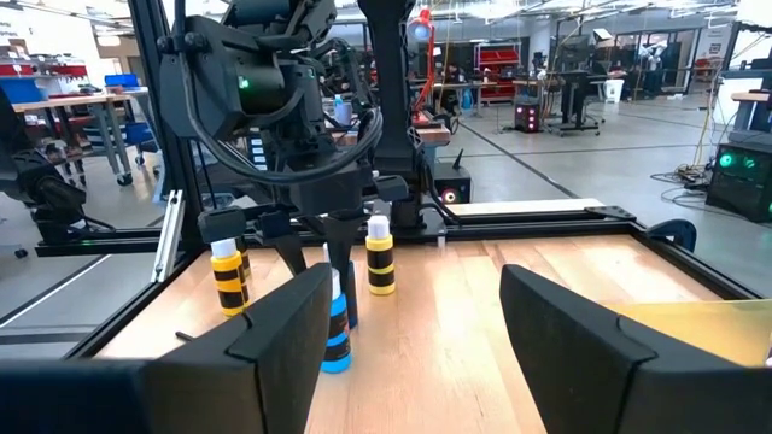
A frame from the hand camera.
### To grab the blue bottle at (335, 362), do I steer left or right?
left

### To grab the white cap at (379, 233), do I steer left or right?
left

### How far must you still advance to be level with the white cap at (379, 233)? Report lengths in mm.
345 mm

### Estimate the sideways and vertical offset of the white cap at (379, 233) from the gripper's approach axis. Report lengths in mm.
left 17 mm; down 135 mm

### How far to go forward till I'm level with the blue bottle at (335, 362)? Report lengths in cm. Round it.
20 cm

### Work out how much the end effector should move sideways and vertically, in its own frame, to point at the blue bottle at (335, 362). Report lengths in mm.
left 57 mm; down 208 mm

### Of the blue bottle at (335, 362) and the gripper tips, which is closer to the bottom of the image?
the blue bottle at (335, 362)

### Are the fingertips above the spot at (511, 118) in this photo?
no

